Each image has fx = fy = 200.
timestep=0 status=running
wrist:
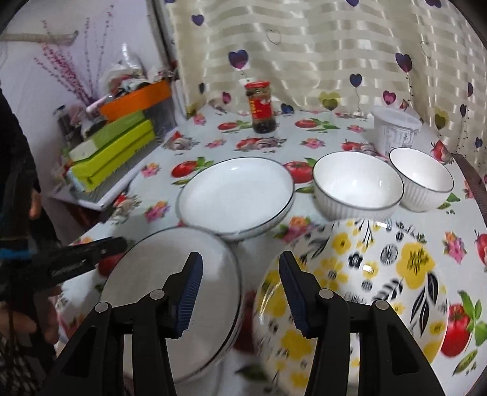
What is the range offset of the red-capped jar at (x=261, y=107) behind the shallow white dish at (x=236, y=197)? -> 14.0 cm
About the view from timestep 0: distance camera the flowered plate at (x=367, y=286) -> 15.4 cm
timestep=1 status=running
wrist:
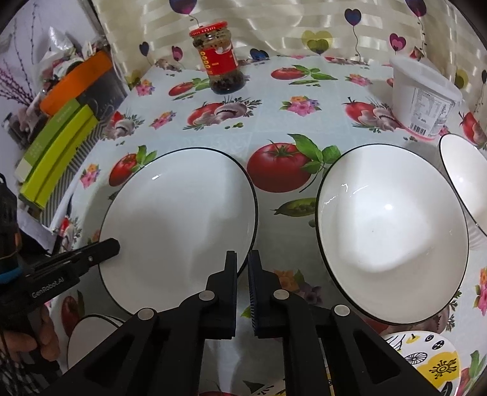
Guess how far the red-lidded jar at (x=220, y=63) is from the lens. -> 27.1 cm
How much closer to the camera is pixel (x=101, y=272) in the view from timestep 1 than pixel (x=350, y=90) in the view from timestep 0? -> 32.1 cm
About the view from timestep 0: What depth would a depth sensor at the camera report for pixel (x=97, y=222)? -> 35.6 cm
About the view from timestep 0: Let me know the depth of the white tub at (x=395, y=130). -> 26.8 cm
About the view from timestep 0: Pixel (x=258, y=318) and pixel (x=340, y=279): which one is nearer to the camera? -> pixel (x=258, y=318)
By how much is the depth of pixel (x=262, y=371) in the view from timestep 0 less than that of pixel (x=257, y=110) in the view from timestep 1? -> 14.6 cm
